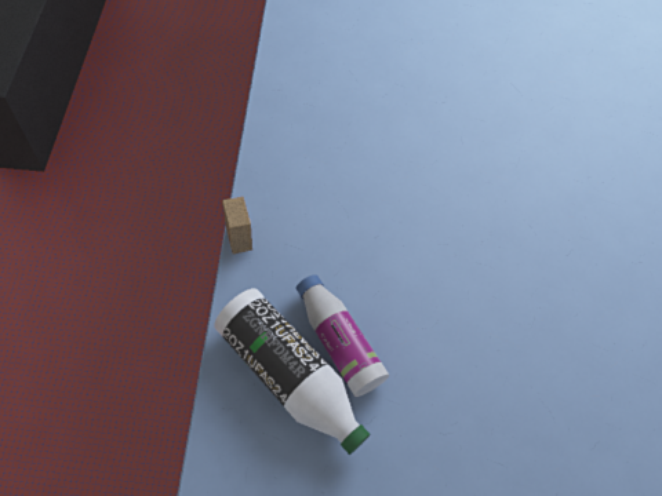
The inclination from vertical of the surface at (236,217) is 89 deg.
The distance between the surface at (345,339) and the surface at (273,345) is 81mm.
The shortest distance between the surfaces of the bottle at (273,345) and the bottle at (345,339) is 7mm.
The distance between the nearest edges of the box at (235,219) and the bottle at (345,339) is 81mm.
